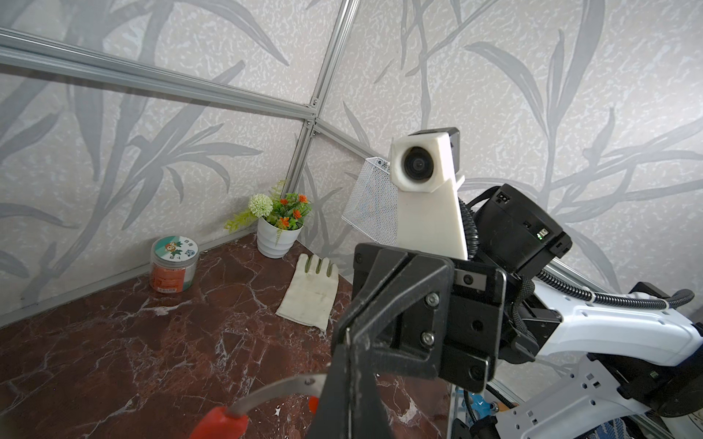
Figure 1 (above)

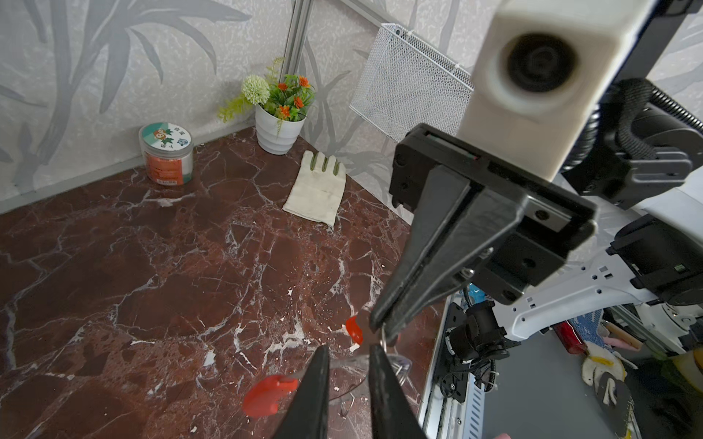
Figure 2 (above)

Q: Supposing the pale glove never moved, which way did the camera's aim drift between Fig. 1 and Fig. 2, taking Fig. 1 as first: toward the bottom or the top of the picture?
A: the bottom
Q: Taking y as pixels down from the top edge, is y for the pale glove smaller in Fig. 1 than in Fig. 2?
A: no
